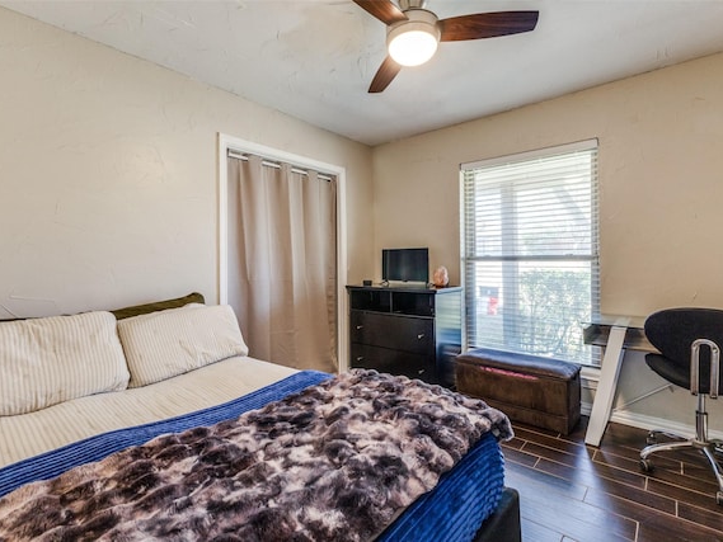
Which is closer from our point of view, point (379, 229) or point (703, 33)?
point (703, 33)

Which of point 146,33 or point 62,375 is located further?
point 146,33

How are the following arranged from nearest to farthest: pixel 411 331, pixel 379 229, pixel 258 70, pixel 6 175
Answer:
pixel 6 175 → pixel 258 70 → pixel 411 331 → pixel 379 229

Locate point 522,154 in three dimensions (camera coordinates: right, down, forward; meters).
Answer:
(1.37, -0.99, 2.99)

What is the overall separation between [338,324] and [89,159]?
236cm

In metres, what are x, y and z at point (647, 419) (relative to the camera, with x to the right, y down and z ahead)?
(2.02, 1.05, 2.50)

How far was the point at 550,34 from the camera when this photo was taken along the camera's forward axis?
2051 millimetres

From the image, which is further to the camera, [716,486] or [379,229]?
[379,229]

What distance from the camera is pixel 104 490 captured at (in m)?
0.85

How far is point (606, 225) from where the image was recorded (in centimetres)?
265

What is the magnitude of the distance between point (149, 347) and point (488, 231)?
2.77 m

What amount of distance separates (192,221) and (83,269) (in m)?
0.71

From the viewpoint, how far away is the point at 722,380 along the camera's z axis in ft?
5.92

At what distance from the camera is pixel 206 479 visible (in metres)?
0.89

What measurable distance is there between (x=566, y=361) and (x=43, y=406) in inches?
125

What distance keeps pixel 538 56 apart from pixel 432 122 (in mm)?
1143

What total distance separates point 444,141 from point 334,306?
1.96m

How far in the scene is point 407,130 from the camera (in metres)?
3.50

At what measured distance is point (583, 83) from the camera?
2607mm

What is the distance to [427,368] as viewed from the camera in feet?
9.72

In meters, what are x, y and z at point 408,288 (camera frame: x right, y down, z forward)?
(0.41, 0.15, 3.06)

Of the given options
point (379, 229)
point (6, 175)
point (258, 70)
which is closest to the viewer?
point (6, 175)

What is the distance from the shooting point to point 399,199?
12.4 feet
